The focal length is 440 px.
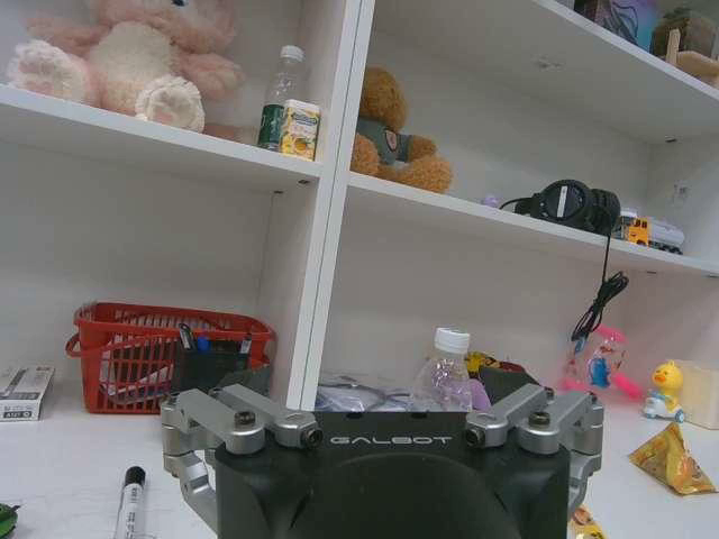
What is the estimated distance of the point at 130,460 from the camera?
0.436m

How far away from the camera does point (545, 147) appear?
3.348ft

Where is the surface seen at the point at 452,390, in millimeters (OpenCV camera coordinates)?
(89, 108, 405)

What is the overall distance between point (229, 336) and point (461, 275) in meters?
0.544

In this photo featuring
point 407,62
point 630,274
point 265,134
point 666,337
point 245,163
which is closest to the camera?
point 245,163

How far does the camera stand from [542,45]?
2.576 ft

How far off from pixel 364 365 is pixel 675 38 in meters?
0.963

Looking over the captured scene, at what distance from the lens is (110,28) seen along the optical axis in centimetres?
57.3

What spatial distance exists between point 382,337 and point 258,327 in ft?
0.904

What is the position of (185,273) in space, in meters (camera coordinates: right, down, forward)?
(-0.275, 0.001, 0.715)

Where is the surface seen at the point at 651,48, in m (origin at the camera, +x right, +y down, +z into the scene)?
(0.678, -0.514, 1.002)

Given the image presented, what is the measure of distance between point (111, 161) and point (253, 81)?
0.261 meters

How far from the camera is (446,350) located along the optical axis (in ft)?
1.349

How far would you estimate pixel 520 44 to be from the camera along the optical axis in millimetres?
791

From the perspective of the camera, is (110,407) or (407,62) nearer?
(110,407)

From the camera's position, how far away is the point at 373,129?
0.732m

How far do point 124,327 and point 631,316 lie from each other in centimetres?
120.6

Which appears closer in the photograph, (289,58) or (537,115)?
(289,58)

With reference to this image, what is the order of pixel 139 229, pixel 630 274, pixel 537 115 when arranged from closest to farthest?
pixel 139 229, pixel 537 115, pixel 630 274

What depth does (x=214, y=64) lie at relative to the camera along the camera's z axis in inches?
23.07

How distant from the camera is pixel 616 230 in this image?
2.966 feet

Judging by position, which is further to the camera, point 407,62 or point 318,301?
point 407,62

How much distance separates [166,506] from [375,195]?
43.5 centimetres
